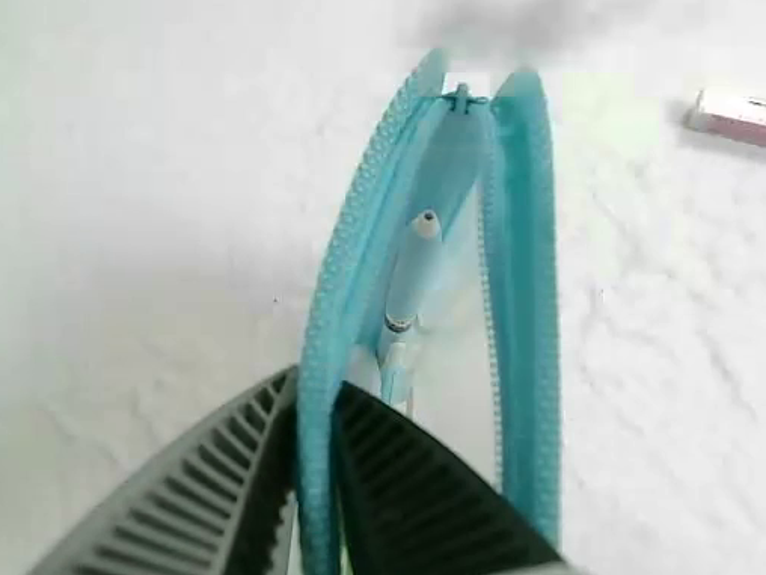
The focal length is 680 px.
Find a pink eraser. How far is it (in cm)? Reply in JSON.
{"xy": [756, 118], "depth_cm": 34.4}
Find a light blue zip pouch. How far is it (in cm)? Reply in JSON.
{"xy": [466, 257], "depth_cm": 33.7}
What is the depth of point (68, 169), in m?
0.378
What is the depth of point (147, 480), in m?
0.096
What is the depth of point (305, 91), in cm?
38.7
